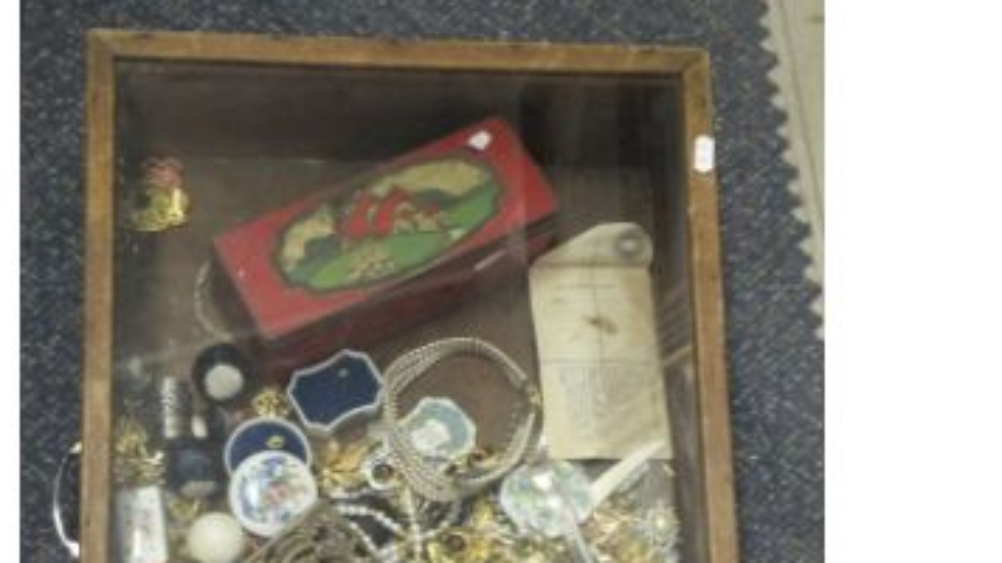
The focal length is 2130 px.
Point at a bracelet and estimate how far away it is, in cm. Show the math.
Location: (423, 465)
Endpoints: (448, 499), (465, 339)
Span in the image = √((465 - 448)² + (499 - 339)²) = 161 px
Real span ≈ 8.6 cm
Distance from the camera = focal length × real span / span in the image = 2130 × 8.6 / 161 = 113.8 cm
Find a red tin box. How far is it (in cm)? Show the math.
Location: (389, 246)
Endpoints: (246, 311), (541, 175)
Span in the image = √((541 - 246)² + (311 - 175)²) = 325 px
Real span ≈ 17.5 cm
Distance from the camera = focal length × real span / span in the image = 2130 × 17.5 / 325 = 114.7 cm
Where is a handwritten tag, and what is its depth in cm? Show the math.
Location: (600, 344)
Endpoints: (592, 229), (606, 457)
Span in the image = √((606 - 592)² + (457 - 229)²) = 228 px
Real span ≈ 12.4 cm
Distance from the camera = focal length × real span / span in the image = 2130 × 12.4 / 228 = 115.8 cm
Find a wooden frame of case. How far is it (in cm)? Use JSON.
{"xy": [716, 539], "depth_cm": 109.6}
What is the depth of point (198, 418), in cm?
112.7
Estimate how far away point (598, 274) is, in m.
1.166
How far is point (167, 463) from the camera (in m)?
1.112
